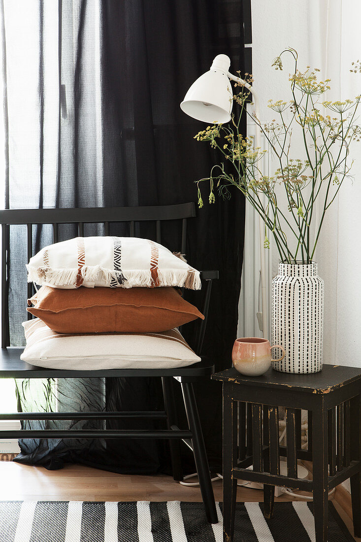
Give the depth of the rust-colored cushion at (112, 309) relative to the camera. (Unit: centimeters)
198.6 centimeters
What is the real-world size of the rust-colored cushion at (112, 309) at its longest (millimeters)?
452 millimeters
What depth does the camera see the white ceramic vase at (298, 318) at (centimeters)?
191.5 centimeters
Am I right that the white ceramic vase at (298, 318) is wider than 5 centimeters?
Yes
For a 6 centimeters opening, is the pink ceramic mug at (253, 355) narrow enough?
No
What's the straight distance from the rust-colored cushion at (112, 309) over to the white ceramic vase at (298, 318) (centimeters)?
48.5 centimeters
